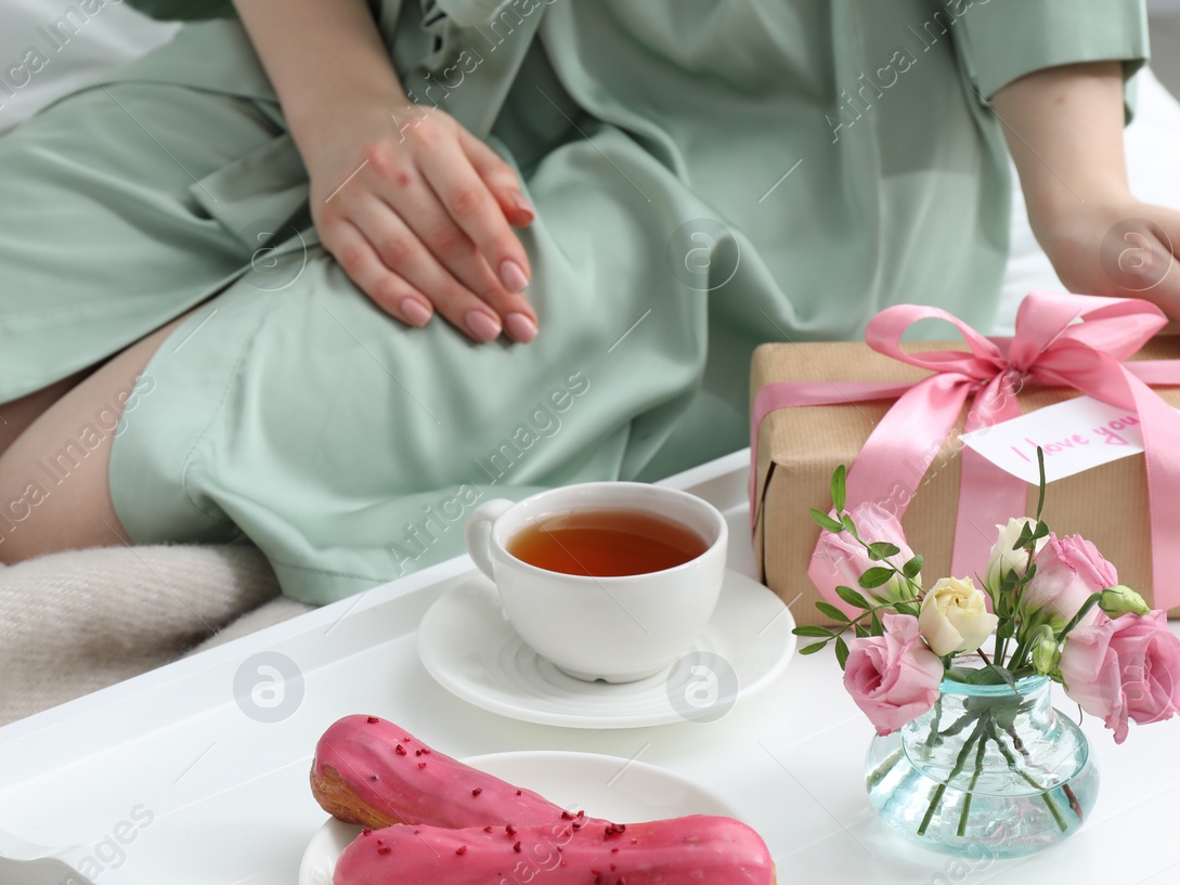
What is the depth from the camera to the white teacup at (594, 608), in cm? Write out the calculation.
Edges: (466, 542), (728, 542)
Physical size across the line of sight ~ 9.4 cm
Apparent size = 728 - 466 = 262 px
Focal length ~ 4240 px
Distance from the camera = focal length * physical size / apparent size = 4240 * 9.4 / 262 = 152.1 cm
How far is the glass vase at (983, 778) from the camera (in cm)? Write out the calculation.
Edges: (866, 769), (1098, 771)
Physical size across the line of sight ~ 7.9 cm
Apparent size = sqrt((1098 - 866)**2 + (771 - 769)**2) = 232 px
Distance from the camera = focal length * physical size / apparent size = 4240 * 7.9 / 232 = 144.4 cm
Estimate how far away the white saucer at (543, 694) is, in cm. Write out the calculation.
Edges: (416, 651), (795, 649)
Physical size across the line of sight ~ 13.9 cm
Apparent size = sqrt((795 - 416)**2 + (651 - 649)**2) = 379 px
Distance from the camera = focal length * physical size / apparent size = 4240 * 13.9 / 379 = 155.5 cm
